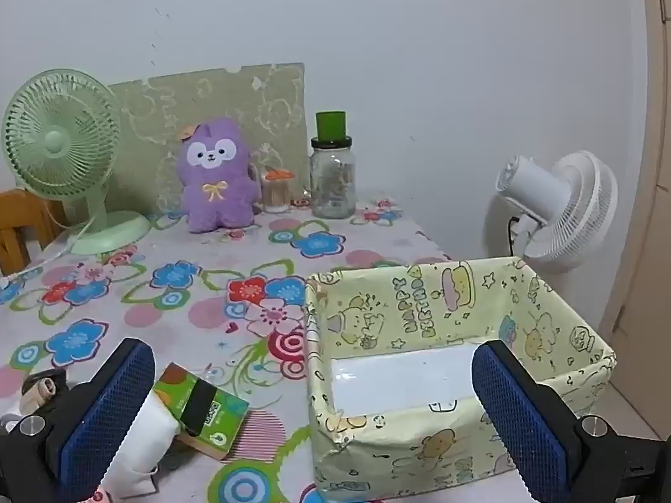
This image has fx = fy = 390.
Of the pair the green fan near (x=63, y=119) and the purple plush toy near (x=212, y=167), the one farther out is the purple plush toy.
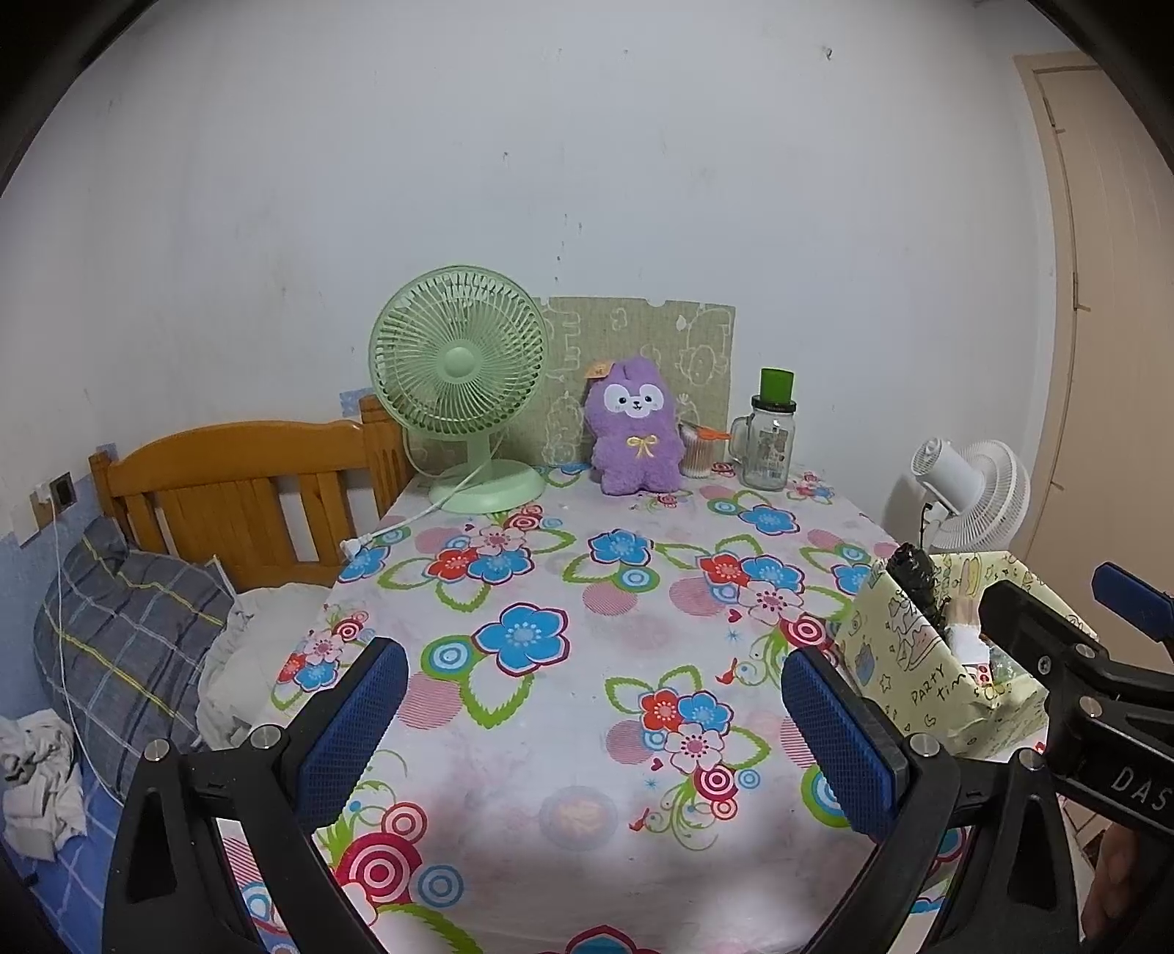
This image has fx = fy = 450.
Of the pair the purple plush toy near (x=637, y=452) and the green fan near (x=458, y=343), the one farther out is the purple plush toy.
